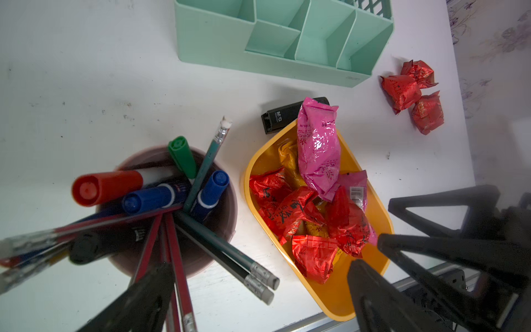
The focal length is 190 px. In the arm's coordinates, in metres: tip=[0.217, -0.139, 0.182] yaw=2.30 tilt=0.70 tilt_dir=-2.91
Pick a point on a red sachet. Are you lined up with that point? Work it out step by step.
Red sachet: at (314, 249)
Where the gripper would land, going straight down: (243, 248)
Gap right in the image ≈ 0.110 m
Gap up in the image ≈ -0.031 m
Image right, in the arm's axes = (cos(yaw), sin(yaw)) = (cos(2.30), sin(2.30)) = (-0.666, 0.746)
Image up, in the arm's axes = (-sin(yaw), cos(yaw)) = (-0.746, -0.666)
Move = gap right × image right + gap up × image up = 0.110 × (-0.666, 0.746) + (-0.031) × (-0.746, -0.666) = (-0.050, 0.103) m
New position = tip + move = (0.217, -0.139) + (-0.050, 0.103) = (0.167, -0.036) m
Length of the move = √((-0.050)² + 0.103²) = 0.114 m
Lined up (within 0.02 m)? 0.114 ≥ 0.02, so no
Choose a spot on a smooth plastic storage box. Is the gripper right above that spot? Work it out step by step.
Smooth plastic storage box: at (318, 40)
Where the gripper would land, going straight down: (243, 248)
Gap right in the image ≈ 0.163 m
Gap up in the image ≈ 0.278 m
Image right, in the arm's axes = (cos(yaw), sin(yaw)) = (cos(2.30), sin(2.30)) = (-0.666, 0.746)
Image up, in the arm's axes = (-sin(yaw), cos(yaw)) = (-0.746, -0.666)
Move = gap right × image right + gap up × image up = 0.163 × (-0.666, 0.746) + 0.278 × (-0.746, -0.666) = (-0.316, -0.064) m
New position = tip + move = (0.217, -0.139) + (-0.316, -0.064) = (-0.099, -0.203) m
Length of the move = √((-0.316)² + (-0.064)²) = 0.322 m
Lined up (within 0.02 m)? 0.322 ≥ 0.02, so no
